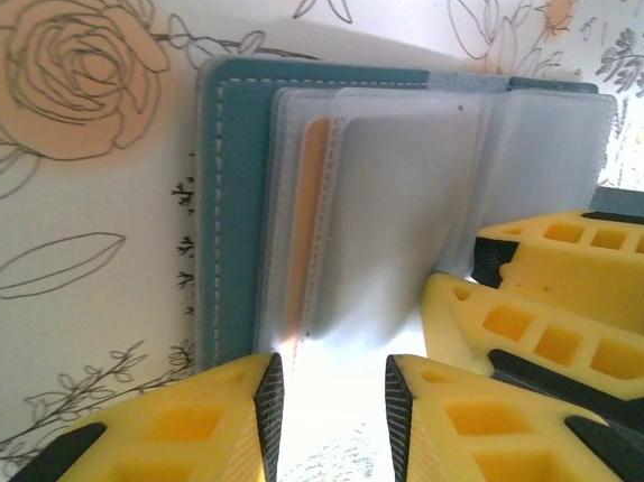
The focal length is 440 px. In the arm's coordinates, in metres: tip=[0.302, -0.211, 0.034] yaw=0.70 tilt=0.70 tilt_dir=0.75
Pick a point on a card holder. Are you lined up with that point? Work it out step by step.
Card holder: pixel (235, 203)
Spot straight below the gripper: (301, 344)
Error right in the picture ≈ -0.013 m
Error up in the picture ≈ 0.039 m
Picture right, in the arm's axes = (cos(yaw), sin(yaw)) = (cos(0.70), sin(0.70)) = (0.765, 0.644)
Picture up, in the arm's axes = (-sin(yaw), cos(yaw)) = (-0.644, 0.765)
Move = error right · picture right + error up · picture up = -0.013 · (0.765, 0.644) + 0.039 · (-0.644, 0.765) = (-0.035, 0.021) m
New position = tip + move = (0.302, -0.211) + (-0.035, 0.021) = (0.267, -0.190) m
Length of the move = √((-0.035)² + 0.021²) = 0.041 m
Lined up (within 0.02 m)? 0.041 ≥ 0.02, so no
